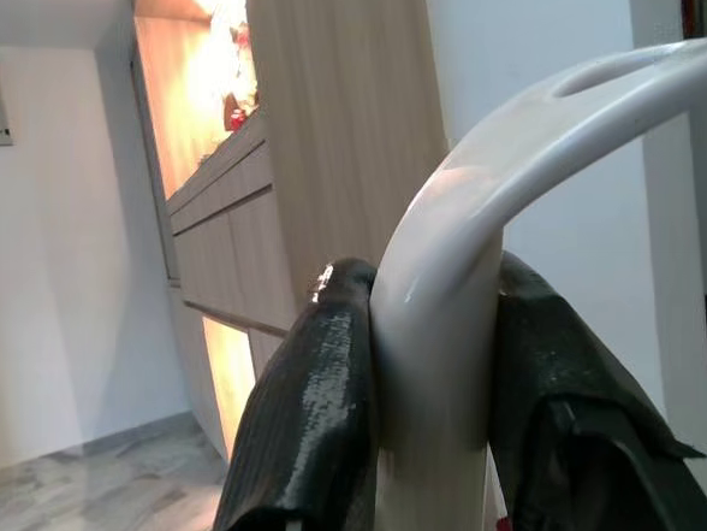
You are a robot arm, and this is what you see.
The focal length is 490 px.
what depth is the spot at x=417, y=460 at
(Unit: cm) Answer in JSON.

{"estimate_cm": 7.8}

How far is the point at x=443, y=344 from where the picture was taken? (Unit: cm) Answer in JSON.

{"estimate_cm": 6.9}

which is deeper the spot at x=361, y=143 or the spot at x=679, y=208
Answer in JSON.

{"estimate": "spot at x=361, y=143"}

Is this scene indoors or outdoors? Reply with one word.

Indoors

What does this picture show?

Two black gripper fingers hold a glossy, curved white object in a room with a lit wooden cabinet and a marble-look floor.

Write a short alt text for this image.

Gripper holding a curved white object

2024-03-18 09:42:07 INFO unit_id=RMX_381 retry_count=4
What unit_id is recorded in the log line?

RMX_381

